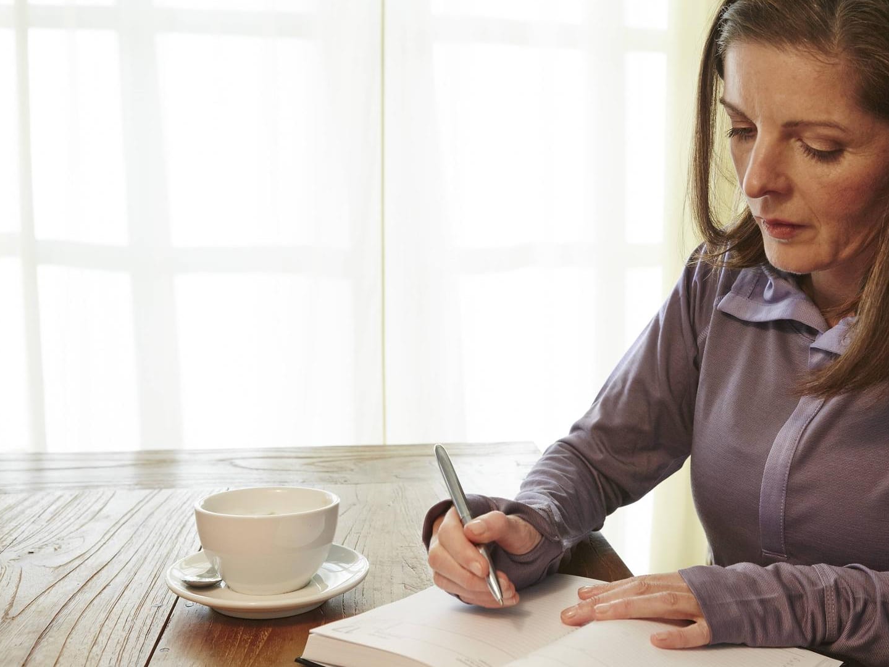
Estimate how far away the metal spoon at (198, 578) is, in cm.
86.4
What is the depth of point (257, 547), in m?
0.83
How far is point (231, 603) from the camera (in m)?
0.84
